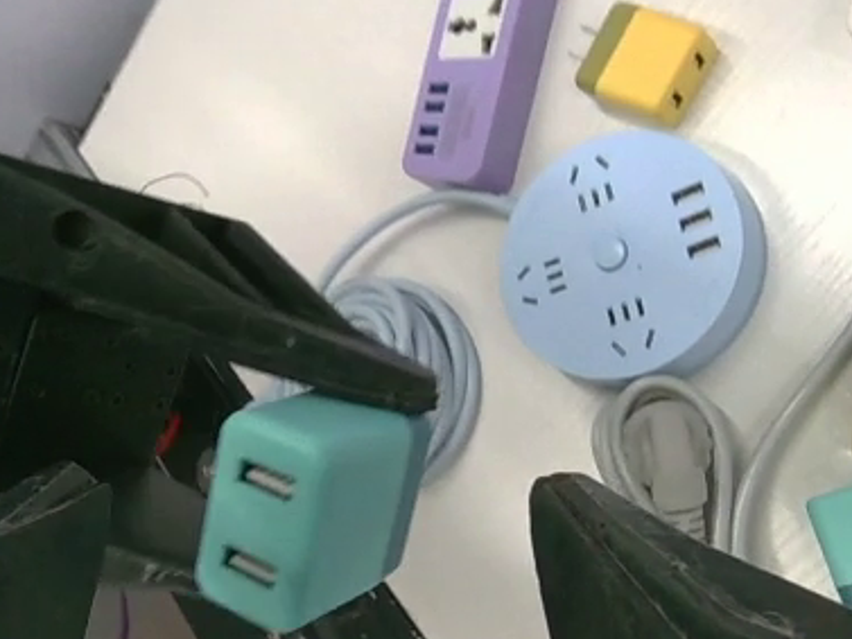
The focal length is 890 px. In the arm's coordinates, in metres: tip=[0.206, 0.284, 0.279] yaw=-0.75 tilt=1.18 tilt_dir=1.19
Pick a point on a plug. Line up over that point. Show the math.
Plug: pixel (303, 511)
Where the gripper would land: (771, 506)
Offset right in the picture ~ -0.011 m
Offset up in the picture ~ -0.006 m
Picture right, in the arm's axes = (cos(yaw), sin(yaw)) = (cos(-0.75), sin(-0.75)) = (0.732, -0.682)
Picture up, in the arm's axes = (-sin(yaw), cos(yaw)) = (0.682, 0.732)
Move = offset right * picture right + offset up * picture up = -0.011 * (0.732, -0.682) + (-0.006) * (0.682, 0.732) = (-0.012, 0.003) m
Target = tip + move = (0.206, 0.284) + (-0.012, 0.003) = (0.194, 0.287) m
Length of the move = sqrt((-0.012)**2 + 0.003**2) = 0.012 m
Lined up before the move (within 0.02 m)? 0.012 < 0.02, so yes
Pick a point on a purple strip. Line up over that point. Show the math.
Purple strip: pixel (491, 14)
Where the gripper would land: (771, 506)
Offset right in the picture ~ -0.099 m
Offset up in the picture ~ 0.234 m
Picture right, in the arm's axes = (cos(yaw), sin(yaw)) = (cos(-0.75), sin(-0.75)) = (0.732, -0.682)
Picture up, in the arm's axes = (-sin(yaw), cos(yaw)) = (0.682, 0.732)
Move = offset right * picture right + offset up * picture up = -0.099 * (0.732, -0.682) + 0.234 * (0.682, 0.732) = (0.087, 0.239) m
Target = tip + move = (0.206, 0.284) + (0.087, 0.239) = (0.293, 0.523) m
Length of the move = sqrt(0.087**2 + 0.239**2) = 0.254 m
Lined up before the move (within 0.02 m)? 0.254 >= 0.02, so no
